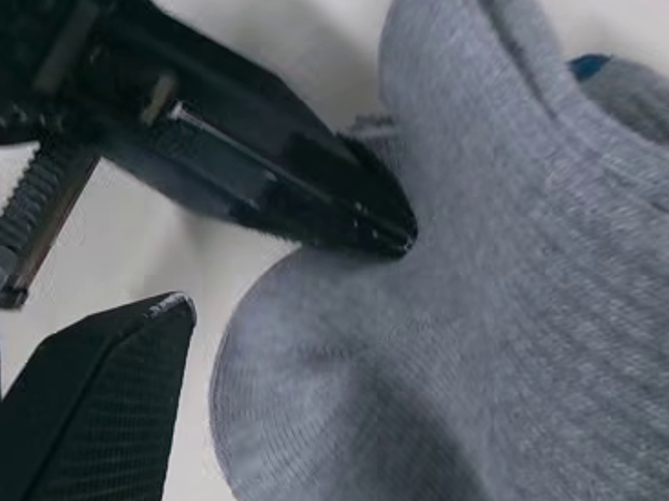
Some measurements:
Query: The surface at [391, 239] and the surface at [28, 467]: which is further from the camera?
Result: The surface at [391, 239]
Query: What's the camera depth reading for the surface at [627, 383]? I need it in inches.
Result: Approx. 2.6in
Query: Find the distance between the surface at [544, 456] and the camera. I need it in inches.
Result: Approx. 3.0in
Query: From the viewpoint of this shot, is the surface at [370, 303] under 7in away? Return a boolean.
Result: True
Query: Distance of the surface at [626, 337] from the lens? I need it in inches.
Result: Approx. 2.6in
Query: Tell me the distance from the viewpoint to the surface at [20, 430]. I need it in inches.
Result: Approx. 2.6in
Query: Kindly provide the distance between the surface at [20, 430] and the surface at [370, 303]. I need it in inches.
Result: Approx. 3.2in
